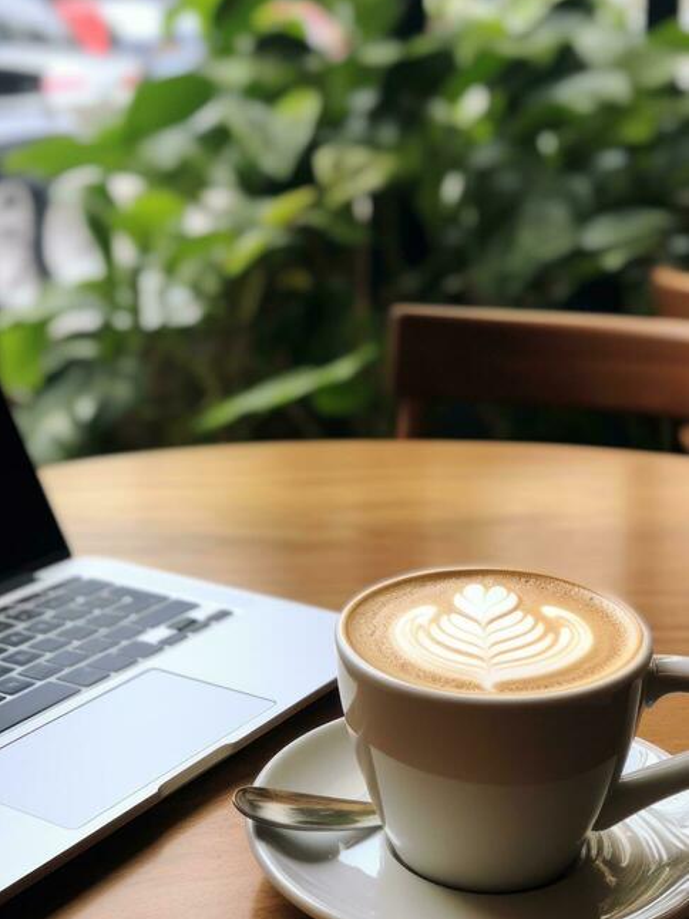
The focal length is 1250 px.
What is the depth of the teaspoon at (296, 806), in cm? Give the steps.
Edge pixels: (233, 803), (379, 822)
Physical span parallel to the image plane ≈ 5.3 cm
Apparent span = √((379 − 233)² + (822 − 803)²) = 147 px
Depth = focal length × physical span ÷ apparent span = 1250 × 5.3 ÷ 147 = 45.1 cm
